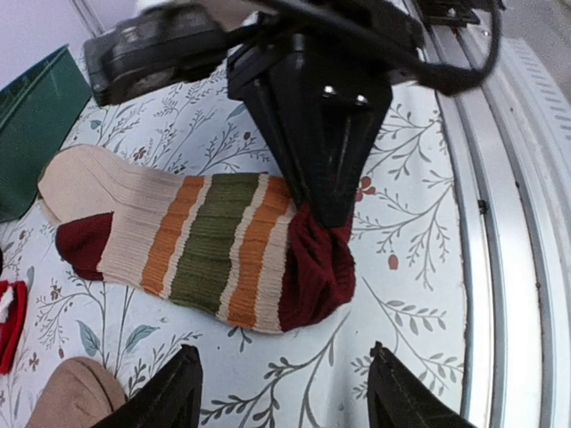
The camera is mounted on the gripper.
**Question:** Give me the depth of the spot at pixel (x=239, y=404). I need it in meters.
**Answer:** Looking through the camera, the spot at pixel (x=239, y=404) is about 0.122 metres away.

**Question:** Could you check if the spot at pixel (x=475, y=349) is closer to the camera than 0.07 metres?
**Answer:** no

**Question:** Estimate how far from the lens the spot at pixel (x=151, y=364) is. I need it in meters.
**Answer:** The camera sees the spot at pixel (x=151, y=364) at a depth of 0.141 metres.

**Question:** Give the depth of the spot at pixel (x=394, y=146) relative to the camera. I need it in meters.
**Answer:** The camera is separated from the spot at pixel (x=394, y=146) by 0.183 metres.

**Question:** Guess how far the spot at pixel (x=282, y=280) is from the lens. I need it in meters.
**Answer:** The distance from the camera to the spot at pixel (x=282, y=280) comes out to 0.140 metres.

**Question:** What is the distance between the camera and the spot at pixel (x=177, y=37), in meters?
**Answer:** The z-distance from the camera to the spot at pixel (x=177, y=37) is 0.092 metres.

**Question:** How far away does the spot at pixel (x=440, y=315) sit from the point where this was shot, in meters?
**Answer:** The image puts the spot at pixel (x=440, y=315) at a depth of 0.124 metres.

